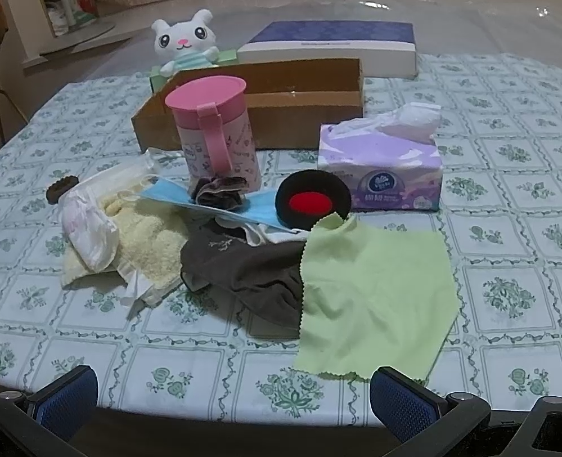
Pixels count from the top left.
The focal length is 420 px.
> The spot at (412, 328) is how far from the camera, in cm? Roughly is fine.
Roughly 34 cm.
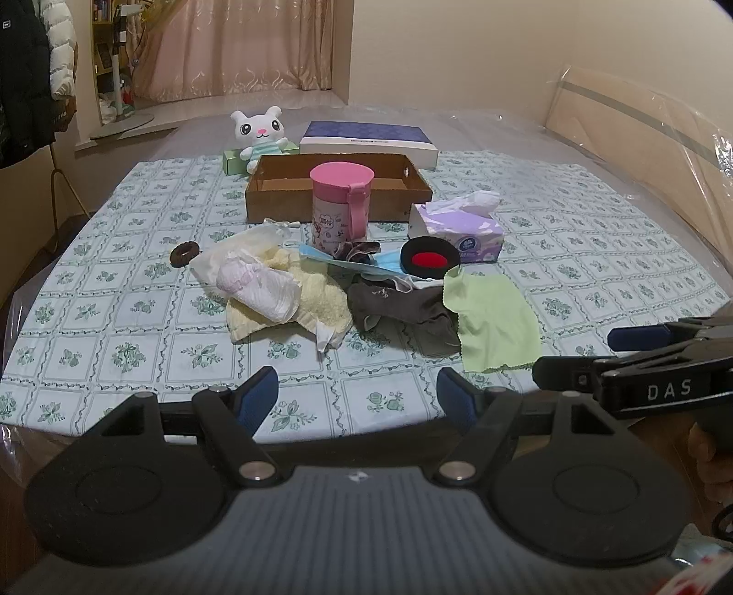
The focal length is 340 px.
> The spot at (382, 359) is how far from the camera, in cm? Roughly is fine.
Roughly 39 cm.
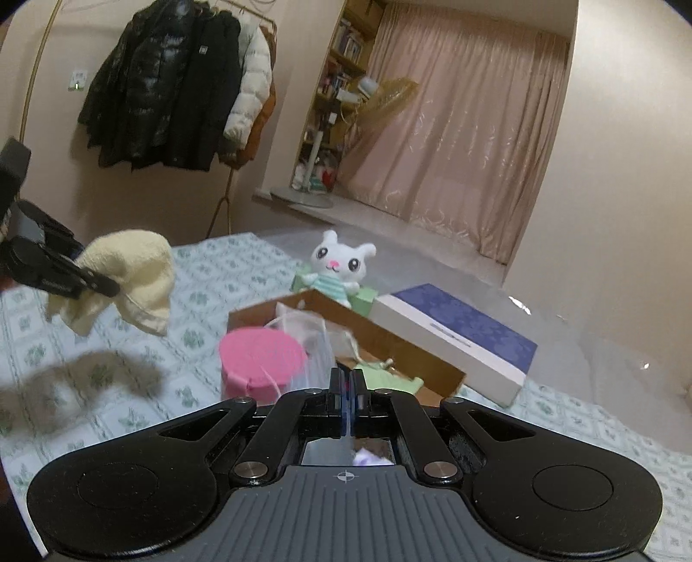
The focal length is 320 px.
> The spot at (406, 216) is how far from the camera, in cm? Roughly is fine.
Roughly 221 cm.
